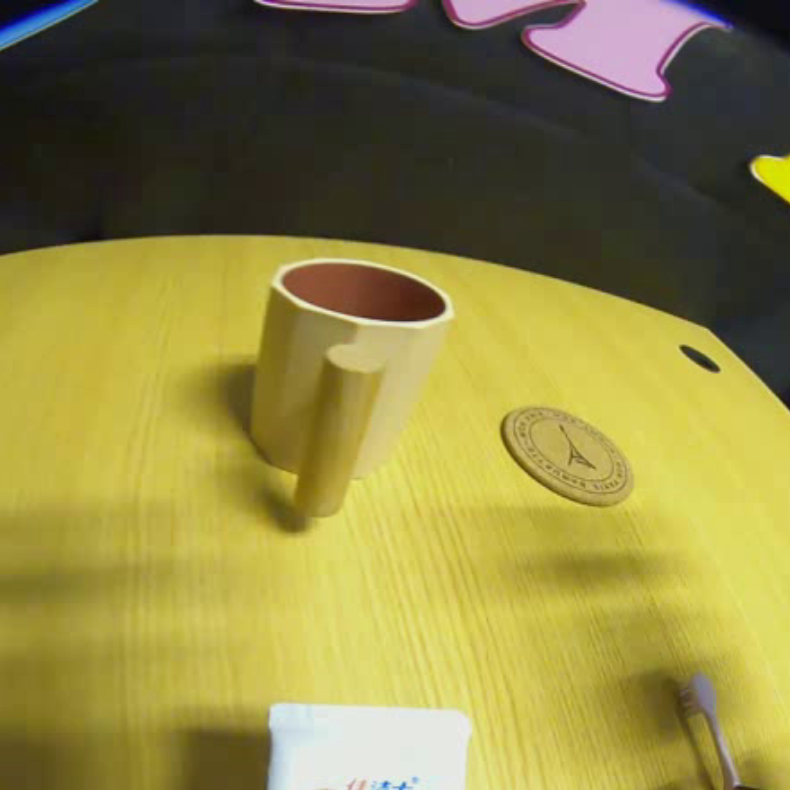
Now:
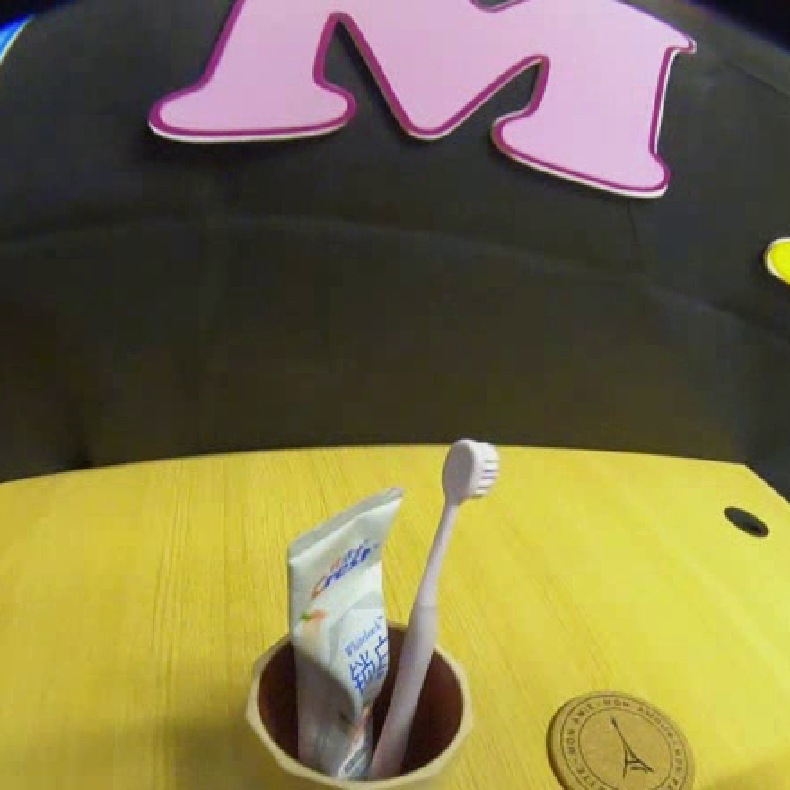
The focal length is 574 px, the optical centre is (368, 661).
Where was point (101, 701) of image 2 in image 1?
[102, 372]
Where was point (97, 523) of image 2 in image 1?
[110, 271]
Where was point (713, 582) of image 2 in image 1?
[662, 383]
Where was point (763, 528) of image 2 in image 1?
[716, 367]
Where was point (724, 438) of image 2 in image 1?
[691, 298]
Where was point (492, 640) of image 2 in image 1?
[458, 361]
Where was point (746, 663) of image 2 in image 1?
[686, 440]
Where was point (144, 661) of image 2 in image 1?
[146, 348]
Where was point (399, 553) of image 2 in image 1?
hidden
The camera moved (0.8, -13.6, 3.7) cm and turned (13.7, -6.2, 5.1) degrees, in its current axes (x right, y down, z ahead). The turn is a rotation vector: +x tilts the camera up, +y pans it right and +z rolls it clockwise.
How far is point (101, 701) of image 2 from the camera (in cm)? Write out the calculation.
Same point in image 1: (102, 372)
Lens distortion: too large to triangulate
Depth by eye ≈ 29.7 cm
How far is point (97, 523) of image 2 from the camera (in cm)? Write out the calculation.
Same point in image 1: (110, 271)
Lens distortion: too large to triangulate
Depth by eye ≈ 40.0 cm
